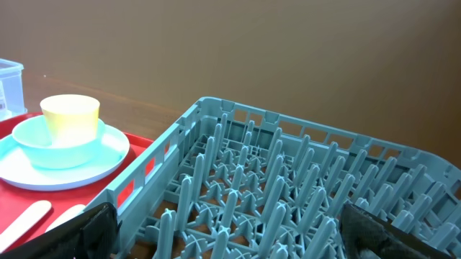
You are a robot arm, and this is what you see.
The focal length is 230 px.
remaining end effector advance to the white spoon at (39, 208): 0.139 m.
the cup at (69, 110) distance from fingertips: 0.359 m.
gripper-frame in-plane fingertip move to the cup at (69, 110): Left by 0.244 m, then down by 0.050 m.
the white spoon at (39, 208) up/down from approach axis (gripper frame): Down by 0.132 m.
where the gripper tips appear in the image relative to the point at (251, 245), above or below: Above.
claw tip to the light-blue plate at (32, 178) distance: 0.353 m.
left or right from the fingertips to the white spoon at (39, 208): Left.
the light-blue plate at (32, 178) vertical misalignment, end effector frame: Down by 0.125 m.
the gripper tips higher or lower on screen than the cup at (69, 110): Lower.
